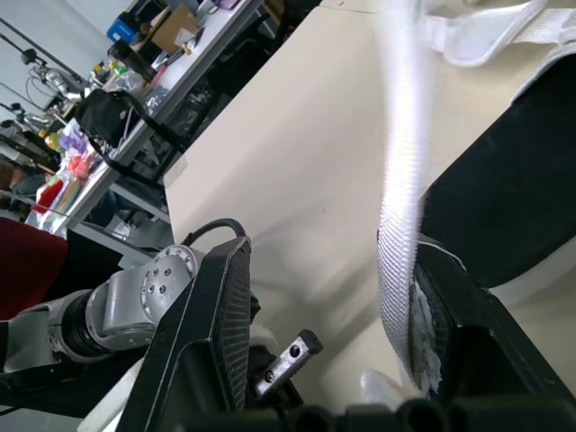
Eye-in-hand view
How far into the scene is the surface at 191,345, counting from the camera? 0.061 metres
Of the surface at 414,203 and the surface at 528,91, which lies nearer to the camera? the surface at 414,203
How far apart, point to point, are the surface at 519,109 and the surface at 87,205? 1.213 metres
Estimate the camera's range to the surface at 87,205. 1.119 metres
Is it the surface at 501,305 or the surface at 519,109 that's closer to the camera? the surface at 501,305
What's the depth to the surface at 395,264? 0.073 metres
